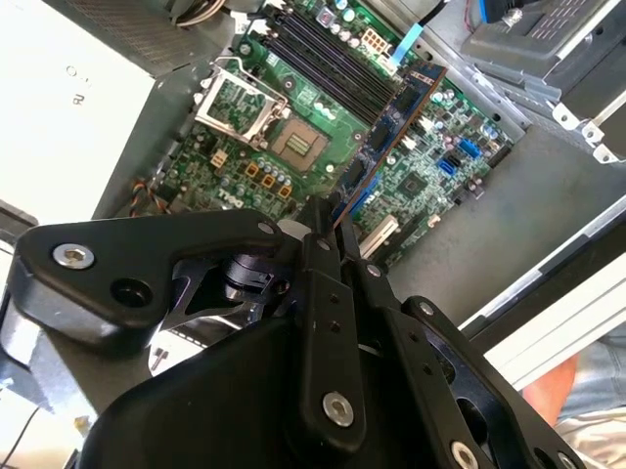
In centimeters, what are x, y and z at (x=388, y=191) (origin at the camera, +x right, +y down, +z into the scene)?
(7.4, -4.0, 37.2)

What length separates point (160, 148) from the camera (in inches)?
12.58

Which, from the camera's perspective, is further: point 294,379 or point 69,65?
point 69,65

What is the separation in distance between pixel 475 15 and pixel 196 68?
0.224m

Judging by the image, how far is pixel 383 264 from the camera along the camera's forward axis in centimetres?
41.3

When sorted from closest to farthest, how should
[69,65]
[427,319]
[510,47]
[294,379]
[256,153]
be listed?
1. [294,379]
2. [427,319]
3. [69,65]
4. [510,47]
5. [256,153]

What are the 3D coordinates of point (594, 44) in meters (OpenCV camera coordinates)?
(0.226, -0.152, 0.306)

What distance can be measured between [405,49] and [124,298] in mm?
290

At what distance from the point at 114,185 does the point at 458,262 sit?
273 mm

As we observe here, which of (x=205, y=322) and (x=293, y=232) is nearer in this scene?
(x=293, y=232)

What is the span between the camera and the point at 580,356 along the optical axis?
2.389ft

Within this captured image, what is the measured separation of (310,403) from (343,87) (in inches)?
11.76

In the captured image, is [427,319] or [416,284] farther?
[416,284]

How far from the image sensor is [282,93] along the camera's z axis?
12.90 inches

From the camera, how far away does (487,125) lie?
33.5 cm

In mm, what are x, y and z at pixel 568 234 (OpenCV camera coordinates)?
(170, 0, 253)

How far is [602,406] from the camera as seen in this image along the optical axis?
2.475 feet

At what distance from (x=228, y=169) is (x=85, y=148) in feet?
0.529

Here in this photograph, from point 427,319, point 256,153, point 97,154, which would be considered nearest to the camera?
point 427,319

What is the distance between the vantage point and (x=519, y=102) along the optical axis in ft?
0.937

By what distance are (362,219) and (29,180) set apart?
0.272m

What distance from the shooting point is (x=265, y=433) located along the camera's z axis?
2.42 inches

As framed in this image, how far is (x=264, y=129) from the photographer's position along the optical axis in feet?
1.102
